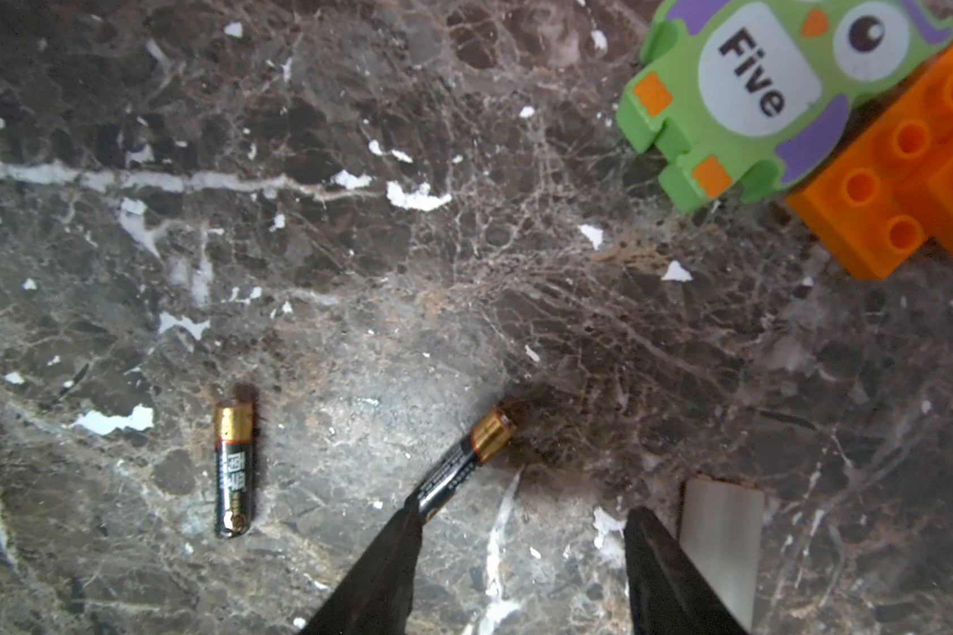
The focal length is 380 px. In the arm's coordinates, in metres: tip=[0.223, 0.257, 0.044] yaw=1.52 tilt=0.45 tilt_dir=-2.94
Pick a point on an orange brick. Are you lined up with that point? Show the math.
Orange brick: at (950, 153)
Going straight down, the gripper lands at: (527, 470)
Error right in the picture ≈ 0.107 m
Error up in the picture ≈ 0.088 m
Picture right, in the arm's axes = (cos(yaw), sin(yaw)) = (cos(1.52), sin(1.52)) = (0.051, 0.999)
Picture up, in the arm's axes = (-sin(yaw), cos(yaw)) = (-0.999, 0.051)
Move = error right × picture right + error up × picture up = 0.107 × (0.051, 0.999) + 0.088 × (-0.999, 0.051) = (-0.082, 0.111) m
Goal = tip + move = (0.223, 0.257) + (-0.082, 0.111) = (0.141, 0.368) m
Distance to move = √((-0.082)² + 0.111²) = 0.138 m
Lined up (within 0.02 m)? 0.138 ≥ 0.02, so no
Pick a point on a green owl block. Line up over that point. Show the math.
Green owl block: at (745, 77)
Going straight down, the gripper lands at: (527, 470)
Error right in the picture ≈ 0.057 m
Error up in the picture ≈ 0.106 m
Picture right, in the arm's axes = (cos(yaw), sin(yaw)) = (cos(1.52), sin(1.52)) = (0.051, 0.999)
Picture up, in the arm's axes = (-sin(yaw), cos(yaw)) = (-0.999, 0.051)
Move = error right × picture right + error up × picture up = 0.057 × (0.051, 0.999) + 0.106 × (-0.999, 0.051) = (-0.103, 0.062) m
Goal = tip + move = (0.223, 0.257) + (-0.103, 0.062) = (0.120, 0.319) m
Distance to move = √((-0.103)² + 0.062²) = 0.120 m
Already lined up (within 0.02 m)? 0.120 ≥ 0.02, so no
